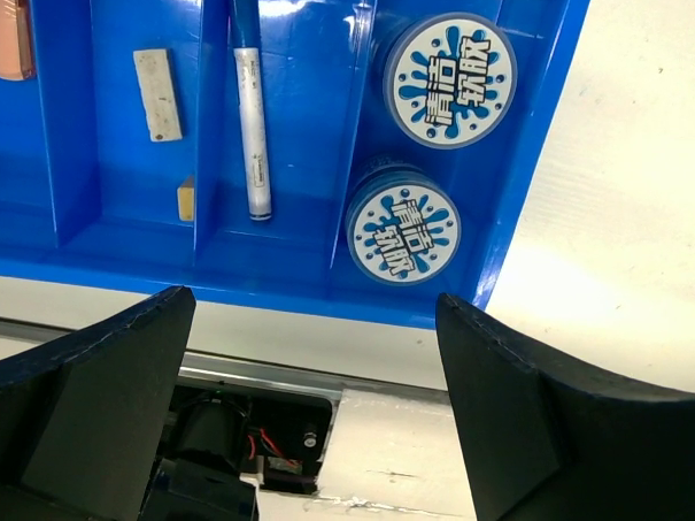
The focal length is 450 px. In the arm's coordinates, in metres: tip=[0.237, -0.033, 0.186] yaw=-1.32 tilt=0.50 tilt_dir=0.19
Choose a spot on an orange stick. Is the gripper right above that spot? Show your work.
Orange stick: pixel (7, 28)
Where the gripper would land: (314, 178)
Offset right in the picture ≈ -0.173 m
Offset up in the picture ≈ 0.092 m
Picture right, in the arm's axes = (cos(yaw), sin(yaw)) = (cos(-1.32), sin(-1.32)) = (0.248, -0.969)
Picture up, in the arm's axes = (-sin(yaw), cos(yaw)) = (0.969, 0.248)
Move = offset right · picture right + offset up · picture up = -0.173 · (0.248, -0.969) + 0.092 · (0.969, 0.248) = (0.046, 0.190) m
Target = tip + move = (0.237, -0.033) + (0.046, 0.190) = (0.283, 0.157) m
Length of the move = √(0.046² + 0.190²) = 0.195 m
Lined up (within 0.02 m)? 0.195 ≥ 0.02, so no
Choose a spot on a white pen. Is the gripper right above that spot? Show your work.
White pen: pixel (252, 120)
Where the gripper would land: (314, 178)
Offset right in the picture ≈ -0.039 m
Offset up in the picture ≈ 0.041 m
Picture right, in the arm's axes = (cos(yaw), sin(yaw)) = (cos(-1.32), sin(-1.32)) = (0.248, -0.969)
Picture up, in the arm's axes = (-sin(yaw), cos(yaw)) = (0.969, 0.248)
Move = offset right · picture right + offset up · picture up = -0.039 · (0.248, -0.969) + 0.041 · (0.969, 0.248) = (0.030, 0.048) m
Target = tip + move = (0.237, -0.033) + (0.030, 0.048) = (0.267, 0.015) m
Length of the move = √(0.030² + 0.048²) = 0.057 m
Lined up (within 0.02 m)? 0.057 ≥ 0.02, so no
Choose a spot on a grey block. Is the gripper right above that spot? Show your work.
Grey block: pixel (159, 94)
Where the gripper would land: (314, 178)
Offset right in the picture ≈ -0.095 m
Offset up in the picture ≈ 0.055 m
Picture right, in the arm's axes = (cos(yaw), sin(yaw)) = (cos(-1.32), sin(-1.32)) = (0.248, -0.969)
Picture up, in the arm's axes = (-sin(yaw), cos(yaw)) = (0.969, 0.248)
Move = offset right · picture right + offset up · picture up = -0.095 · (0.248, -0.969) + 0.055 · (0.969, 0.248) = (0.030, 0.106) m
Target = tip + move = (0.237, -0.033) + (0.030, 0.106) = (0.267, 0.073) m
Length of the move = √(0.030² + 0.106²) = 0.110 m
Lined up (within 0.02 m)? 0.110 ≥ 0.02, so no
